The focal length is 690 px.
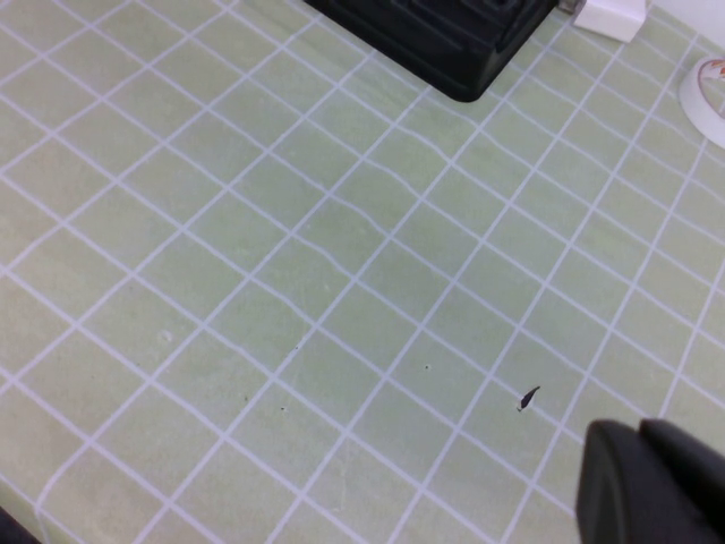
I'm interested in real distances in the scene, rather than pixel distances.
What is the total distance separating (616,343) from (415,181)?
16.5 centimetres

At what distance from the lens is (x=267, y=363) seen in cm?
37.3

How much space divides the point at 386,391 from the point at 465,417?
0.047m

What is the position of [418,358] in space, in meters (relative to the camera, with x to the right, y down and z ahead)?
(0.034, 0.041, 0.396)

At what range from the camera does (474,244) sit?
445mm

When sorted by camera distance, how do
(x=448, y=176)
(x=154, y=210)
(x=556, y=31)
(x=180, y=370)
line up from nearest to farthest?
(x=180, y=370) → (x=154, y=210) → (x=448, y=176) → (x=556, y=31)

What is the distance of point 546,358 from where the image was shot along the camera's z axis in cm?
41.6

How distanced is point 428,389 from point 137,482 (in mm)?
160

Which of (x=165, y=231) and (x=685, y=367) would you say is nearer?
(x=165, y=231)

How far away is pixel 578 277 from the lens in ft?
1.482

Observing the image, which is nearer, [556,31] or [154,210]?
[154,210]

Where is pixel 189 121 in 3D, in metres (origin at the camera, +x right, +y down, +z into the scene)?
(-0.108, -0.104, 0.436)

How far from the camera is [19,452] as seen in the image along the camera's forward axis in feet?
1.061

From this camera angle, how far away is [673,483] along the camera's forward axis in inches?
3.67

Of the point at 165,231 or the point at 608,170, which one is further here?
the point at 608,170

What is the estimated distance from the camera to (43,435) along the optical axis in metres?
0.329

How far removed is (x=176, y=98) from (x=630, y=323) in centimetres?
32.5

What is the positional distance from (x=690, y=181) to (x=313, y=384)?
33.8 cm

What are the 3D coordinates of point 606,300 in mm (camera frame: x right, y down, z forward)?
(160, 9, 448)

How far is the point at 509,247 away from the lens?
1.476 feet

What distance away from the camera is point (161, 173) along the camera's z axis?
1.355ft

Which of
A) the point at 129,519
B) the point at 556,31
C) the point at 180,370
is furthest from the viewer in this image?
the point at 556,31

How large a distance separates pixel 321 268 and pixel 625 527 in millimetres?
329
